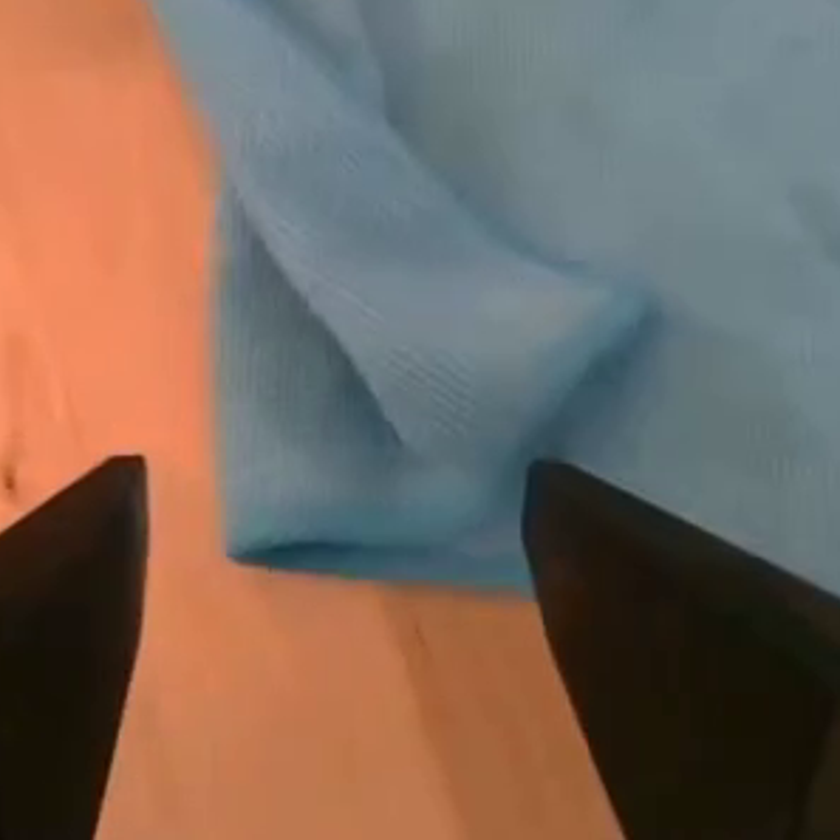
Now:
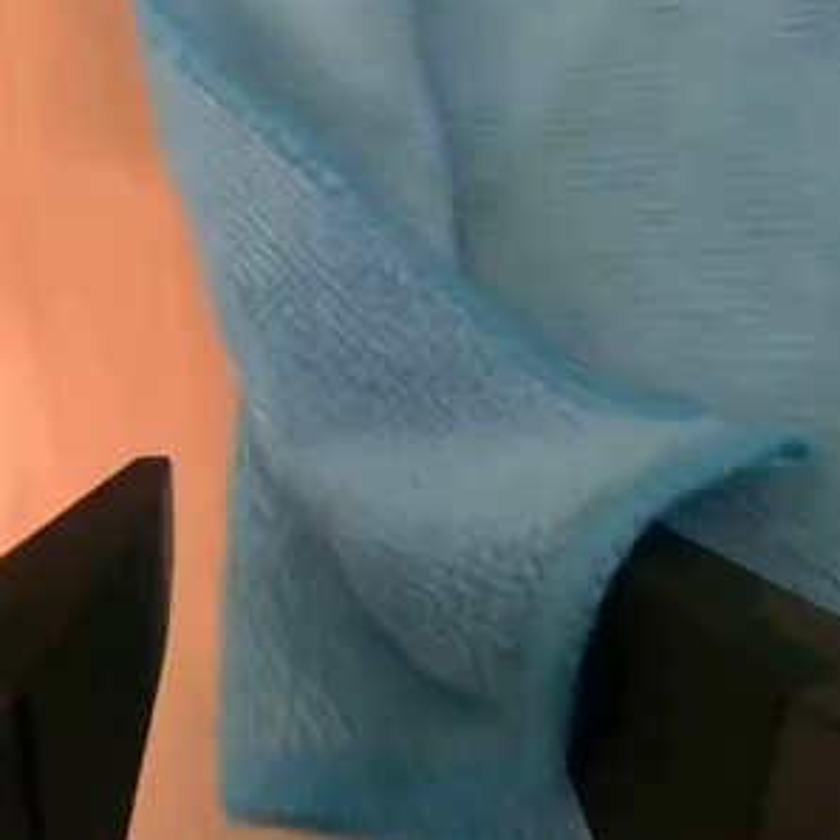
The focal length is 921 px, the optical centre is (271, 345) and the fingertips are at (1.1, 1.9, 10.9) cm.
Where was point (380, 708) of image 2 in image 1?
[362, 470]
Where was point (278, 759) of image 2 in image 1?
[277, 508]
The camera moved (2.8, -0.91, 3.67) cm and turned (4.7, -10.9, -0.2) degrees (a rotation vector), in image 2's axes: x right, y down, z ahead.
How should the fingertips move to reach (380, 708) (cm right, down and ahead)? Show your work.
Same point in image 1: (362, 470)
Lens distortion: small
With the camera's turn undone = (362, 470) rotated by (-4.7, 10.9, 0.2) degrees = (547, 555)
Shift in x = 547 - 380 = 167 px
Pixels from centre = 547 - 271 = 276 px
Depth = (focal length * move right - pixels from centre * move ahead) / shift = (921 * 2.8 - 276 * 3.67) / 167 = (2578.8 - 1012.92) / 167 = 1565.88 / 167 = 9.4 cm
Right of the camera = (x - centre x) * depth / focal length = (380 - 271) * 9.4 / 921 = 1.1 cm
Down from the camera = (y - centre y) * depth / focal length = (708 - 345) * 9.4 / 921 = 3.7 cm
Offset = (right, down, depth) - fingertips = (1.1, 3.7, 9.4) - (1.1, 1.9, 10.9) = (0.0, 1.8, -1.5) cm
Is that point where the fingertips would close? maybe
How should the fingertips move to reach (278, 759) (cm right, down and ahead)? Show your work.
Same point in image 1: (277, 508)
Lens distortion: small
With the camera's turn undone = (277, 508) rotated by (-4.7, 10.9, 0.2) degrees = (456, 592)
Shift in x = 456 - 278 = 178 px
Pixels from centre = 456 - 271 = 185 px
Depth = (focal length * move right - pixels from centre * move ahead) / shift = (921 * 2.8 - 185 * 3.67) / 178 = (2578.8 - 678.95) / 178 = 1899.85 / 178 = 10.7 cm
Right of the camera = (x - centre x) * depth / focal length = (278 - 271) * 10.7 / 921 = 0.1 cm
Down from the camera = (y - centre y) * depth / focal length = (759 - 345) * 10.7 / 921 = 4.8 cm
Offset = (right, down, depth) - fingertips = (0.1, 4.8, 10.7) - (1.1, 1.9, 10.9) = (-1.0, 2.9, -0.2) cm
Is that point where the fingertips would close? no
